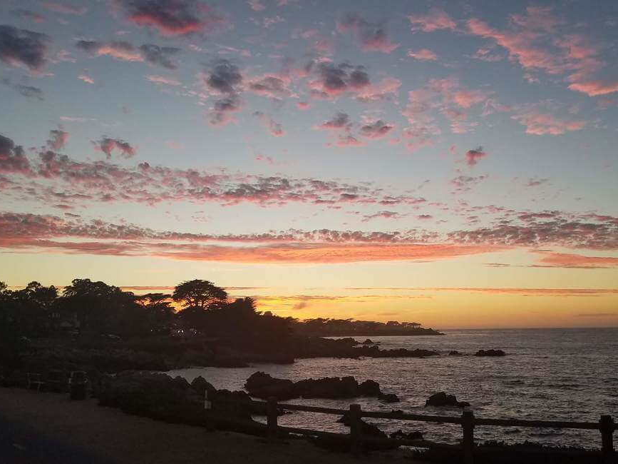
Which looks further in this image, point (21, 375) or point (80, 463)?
point (21, 375)

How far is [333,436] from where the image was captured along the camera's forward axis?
1466cm

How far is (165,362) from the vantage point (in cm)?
7572

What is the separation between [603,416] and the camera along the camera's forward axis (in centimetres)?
1140

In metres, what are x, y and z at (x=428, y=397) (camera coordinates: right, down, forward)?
(10.46, 14.54, 46.14)

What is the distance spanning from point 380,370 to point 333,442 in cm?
6677

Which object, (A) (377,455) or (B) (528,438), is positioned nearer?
(A) (377,455)

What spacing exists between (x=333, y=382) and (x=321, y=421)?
16.0m

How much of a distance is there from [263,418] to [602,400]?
1207 inches

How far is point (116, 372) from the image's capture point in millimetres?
60810

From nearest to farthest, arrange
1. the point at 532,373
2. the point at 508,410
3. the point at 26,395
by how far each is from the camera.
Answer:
1. the point at 26,395
2. the point at 508,410
3. the point at 532,373

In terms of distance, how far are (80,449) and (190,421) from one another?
4.50 meters

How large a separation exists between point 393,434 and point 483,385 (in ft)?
116

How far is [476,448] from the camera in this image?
12.2m

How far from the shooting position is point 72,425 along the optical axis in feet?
61.2

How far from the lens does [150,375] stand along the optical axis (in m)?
32.7

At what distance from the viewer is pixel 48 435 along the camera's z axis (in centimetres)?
1693

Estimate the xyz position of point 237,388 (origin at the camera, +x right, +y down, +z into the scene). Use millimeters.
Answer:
(-7066, 15584, 53724)

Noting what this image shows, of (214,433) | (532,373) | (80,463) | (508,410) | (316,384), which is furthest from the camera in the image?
(532,373)

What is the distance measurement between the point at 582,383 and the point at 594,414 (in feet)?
72.2

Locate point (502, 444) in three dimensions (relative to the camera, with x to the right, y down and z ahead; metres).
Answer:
(5.95, 6.53, 16.04)

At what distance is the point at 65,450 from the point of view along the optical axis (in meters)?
14.5

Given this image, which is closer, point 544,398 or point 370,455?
point 370,455
